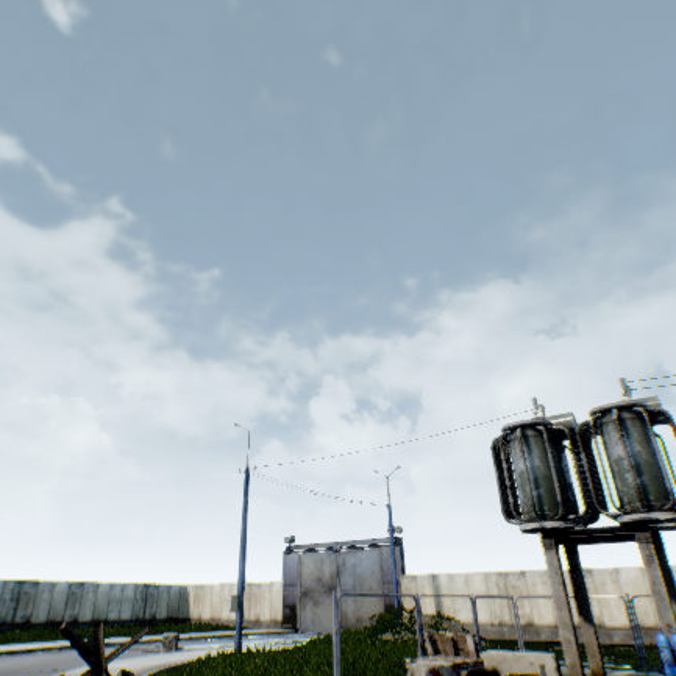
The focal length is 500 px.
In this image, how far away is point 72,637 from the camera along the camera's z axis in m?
10.5

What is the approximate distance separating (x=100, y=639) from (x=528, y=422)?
40.8ft

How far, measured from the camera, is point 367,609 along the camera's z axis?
3576 centimetres

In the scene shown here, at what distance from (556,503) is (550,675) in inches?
158

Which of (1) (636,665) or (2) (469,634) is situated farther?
(1) (636,665)

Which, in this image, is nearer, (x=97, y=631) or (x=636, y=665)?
(x=97, y=631)

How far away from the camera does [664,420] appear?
14151 millimetres

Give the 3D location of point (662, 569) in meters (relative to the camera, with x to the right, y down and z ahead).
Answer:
(8.45, 6.17, 13.59)

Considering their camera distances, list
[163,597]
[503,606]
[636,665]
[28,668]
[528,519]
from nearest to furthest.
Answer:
[528,519] → [636,665] → [28,668] → [503,606] → [163,597]

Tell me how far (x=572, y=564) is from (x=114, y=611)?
39.6 meters

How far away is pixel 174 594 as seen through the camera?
1778 inches

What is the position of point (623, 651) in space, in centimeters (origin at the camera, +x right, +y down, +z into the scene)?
(1262, 1416, 2290)

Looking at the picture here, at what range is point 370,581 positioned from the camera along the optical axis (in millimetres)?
36465

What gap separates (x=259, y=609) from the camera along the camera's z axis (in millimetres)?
40898

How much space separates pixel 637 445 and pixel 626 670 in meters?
9.04

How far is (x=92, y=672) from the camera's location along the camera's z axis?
35.1ft

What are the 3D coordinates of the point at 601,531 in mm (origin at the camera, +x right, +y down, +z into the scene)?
(6573, 4968, 12948)

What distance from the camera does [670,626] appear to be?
11425mm

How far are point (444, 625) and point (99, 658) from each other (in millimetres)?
20187

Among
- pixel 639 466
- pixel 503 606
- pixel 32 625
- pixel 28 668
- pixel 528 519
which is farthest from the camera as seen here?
pixel 32 625

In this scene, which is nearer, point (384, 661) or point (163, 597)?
point (384, 661)

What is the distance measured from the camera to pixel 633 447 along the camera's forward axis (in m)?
13.0

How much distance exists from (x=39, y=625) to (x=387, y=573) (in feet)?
85.7
